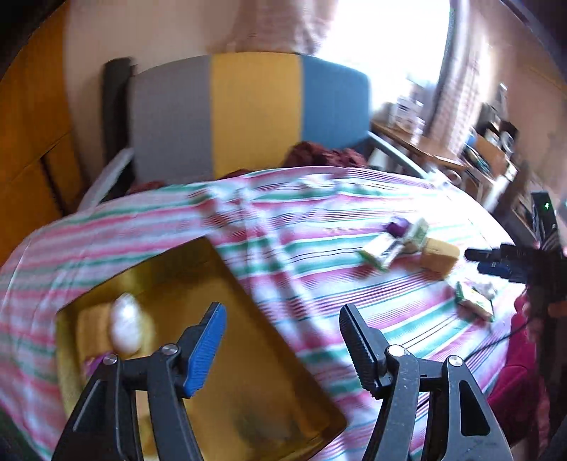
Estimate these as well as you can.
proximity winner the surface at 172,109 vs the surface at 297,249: the surface at 297,249
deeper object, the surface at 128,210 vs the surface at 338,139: the surface at 338,139
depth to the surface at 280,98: 75.2 centimetres
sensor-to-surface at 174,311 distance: 25.3 centimetres
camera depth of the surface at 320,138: 88.9 centimetres
